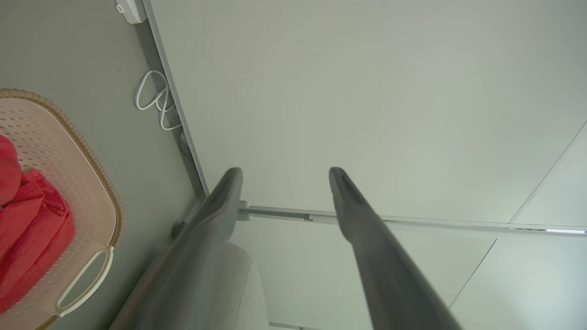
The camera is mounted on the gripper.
Which lies at the greater depth: the basket at (69, 151) or the spot at pixel (279, 315)? The spot at pixel (279, 315)
Depth estimate for the spot at pixel (303, 144), please. (Unit: cm) 73.4 centimetres
the depth at the spot at pixel (532, 312) (cm)? 113.2 centimetres
Checking: how far is the spot at pixel (450, 299) from my camera right now (cm)? 112.4 centimetres
depth from camera for the spot at pixel (442, 247)
(Unit: cm) 92.8 centimetres
Could you work out the distance between the basket at (69, 151) and the spot at pixel (186, 208) (cm)? 61.4 centimetres
What's the camera's distance to the spot at pixel (262, 234) (cm)? 103.7 centimetres
I want to know how far the spot at pixel (186, 208) is from the camera. (Unit: cm) 90.2 centimetres
